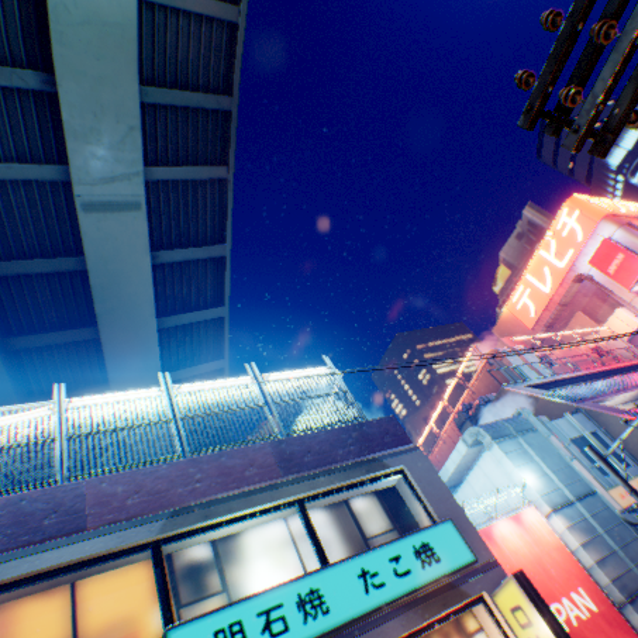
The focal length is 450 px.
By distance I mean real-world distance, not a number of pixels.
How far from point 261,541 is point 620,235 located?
40146 mm

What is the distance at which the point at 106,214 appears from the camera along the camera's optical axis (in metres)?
16.0

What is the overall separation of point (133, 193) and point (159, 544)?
11.9m

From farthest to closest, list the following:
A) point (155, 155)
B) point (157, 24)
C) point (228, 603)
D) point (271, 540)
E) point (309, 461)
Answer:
point (155, 155) > point (157, 24) > point (309, 461) > point (271, 540) > point (228, 603)

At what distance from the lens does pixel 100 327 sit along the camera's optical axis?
61.1ft

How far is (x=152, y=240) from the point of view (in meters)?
19.0

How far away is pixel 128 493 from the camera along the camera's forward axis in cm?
853

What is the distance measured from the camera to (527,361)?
26.3 meters

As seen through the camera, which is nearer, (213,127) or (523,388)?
(213,127)

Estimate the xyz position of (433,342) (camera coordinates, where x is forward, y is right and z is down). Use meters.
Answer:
(78.21, 20.43, 4.33)

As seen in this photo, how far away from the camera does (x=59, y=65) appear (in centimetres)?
1313

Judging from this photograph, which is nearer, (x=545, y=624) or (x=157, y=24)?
(x=545, y=624)

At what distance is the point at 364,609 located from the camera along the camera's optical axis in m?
7.66

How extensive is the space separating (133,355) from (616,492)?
62.1ft

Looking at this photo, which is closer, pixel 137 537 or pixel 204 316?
pixel 137 537

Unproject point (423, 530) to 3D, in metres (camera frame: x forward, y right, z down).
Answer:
(9.13, 2.19, 4.39)

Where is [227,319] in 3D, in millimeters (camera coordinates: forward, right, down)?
(22795, -4430, 33)

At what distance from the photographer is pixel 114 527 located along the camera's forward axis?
8.02 meters

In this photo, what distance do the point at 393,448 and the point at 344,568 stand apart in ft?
10.8

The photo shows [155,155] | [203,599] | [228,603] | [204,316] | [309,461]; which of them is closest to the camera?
[228,603]

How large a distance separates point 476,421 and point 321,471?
15.8 meters

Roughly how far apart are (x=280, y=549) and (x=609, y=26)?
30.4 feet

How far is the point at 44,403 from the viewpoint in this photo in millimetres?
9886
